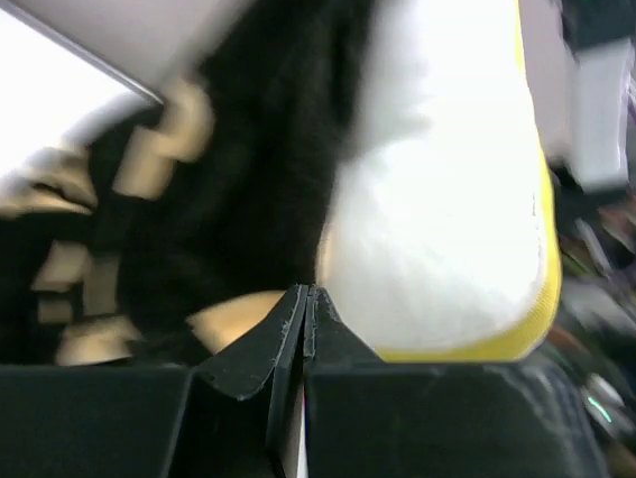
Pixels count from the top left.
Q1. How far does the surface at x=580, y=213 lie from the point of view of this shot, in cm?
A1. 56.5 centimetres

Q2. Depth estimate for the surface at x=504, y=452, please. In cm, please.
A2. 2.9 centimetres

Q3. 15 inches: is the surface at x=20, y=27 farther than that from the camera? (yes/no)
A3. yes

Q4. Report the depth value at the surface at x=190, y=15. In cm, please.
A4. 67.0 centimetres

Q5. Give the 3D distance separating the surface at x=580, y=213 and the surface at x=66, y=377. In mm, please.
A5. 645 millimetres

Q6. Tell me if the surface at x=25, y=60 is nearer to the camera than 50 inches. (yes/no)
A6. yes

